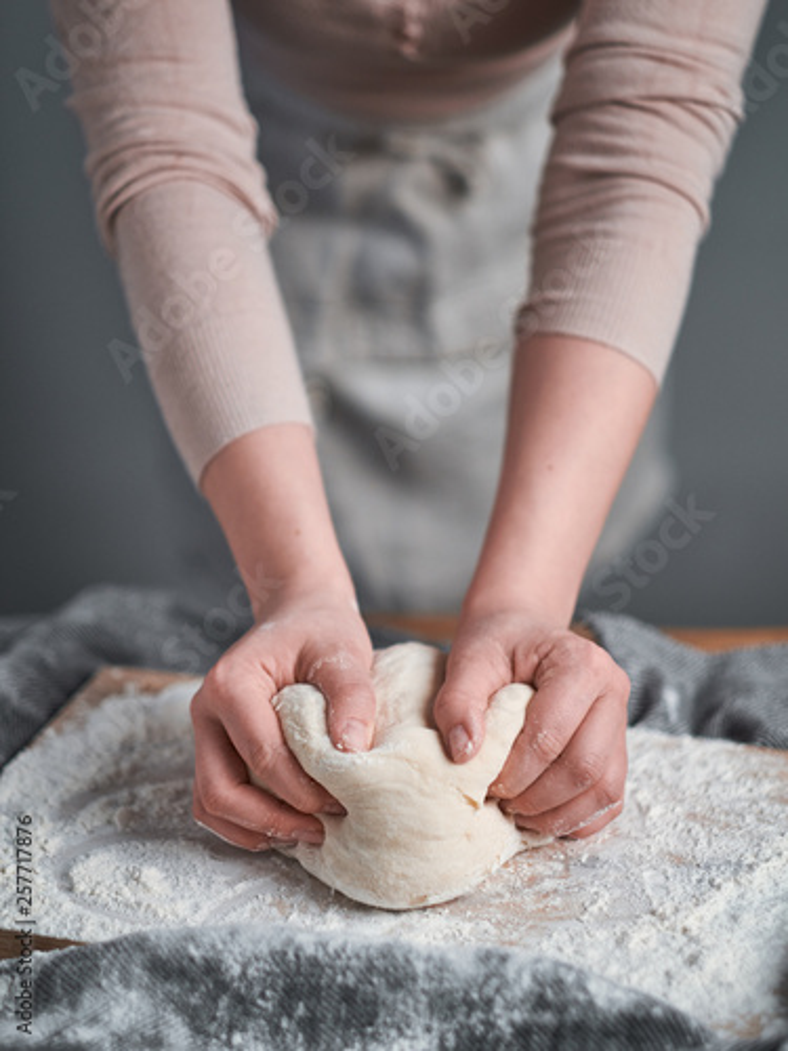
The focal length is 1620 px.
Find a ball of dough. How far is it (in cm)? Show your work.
Pixel: (406, 789)
Edge pixels: (377, 652), (429, 904)
Span in the image = √((429 − 377)² + (904 − 652)²) = 257 px
Real span ≈ 15.4 cm
Depth = focal length × real span / span in the image = 1620 × 15.4 / 257 = 97.1 cm
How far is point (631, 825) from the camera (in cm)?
105.1
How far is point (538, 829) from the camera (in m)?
1.02
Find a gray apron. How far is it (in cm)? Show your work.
Pixel: (415, 320)
Edge pixels: (242, 22), (457, 606)
Span in the image = √((457 − 242)² + (606 − 22)²) = 622 px
Real span ≈ 57.1 cm
Depth = focal length × real span / span in the image = 1620 × 57.1 / 622 = 148.7 cm
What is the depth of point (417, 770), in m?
0.97
